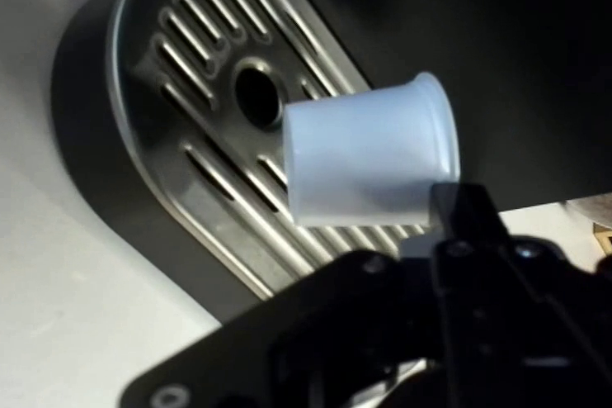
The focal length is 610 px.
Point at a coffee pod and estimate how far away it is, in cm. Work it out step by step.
Location: (365, 155)
Edge pixels: (284, 165), (458, 145)
Apparent size = √((458 - 284)² + (165 - 145)²) = 175 px
Real size ≈ 5.0 cm
Depth = focal length · real size / apparent size = 610 · 5.0 / 175 = 17.4 cm
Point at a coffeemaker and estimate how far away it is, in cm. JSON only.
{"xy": [204, 119], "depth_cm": 20.1}
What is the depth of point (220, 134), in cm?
20.5
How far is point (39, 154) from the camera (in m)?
0.197
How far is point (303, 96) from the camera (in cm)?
24.5
